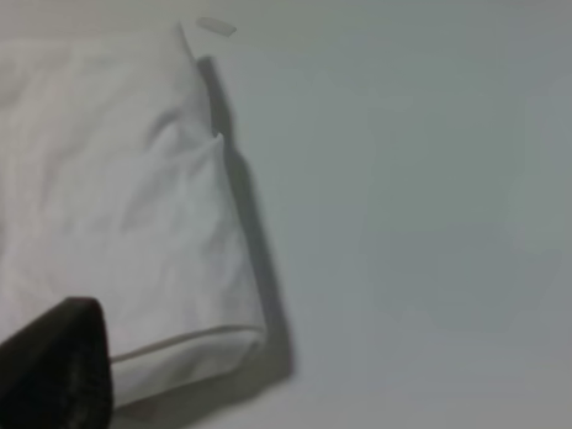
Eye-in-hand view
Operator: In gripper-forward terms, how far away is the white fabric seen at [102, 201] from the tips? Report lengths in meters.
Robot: 0.267m
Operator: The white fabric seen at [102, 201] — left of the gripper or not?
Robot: yep
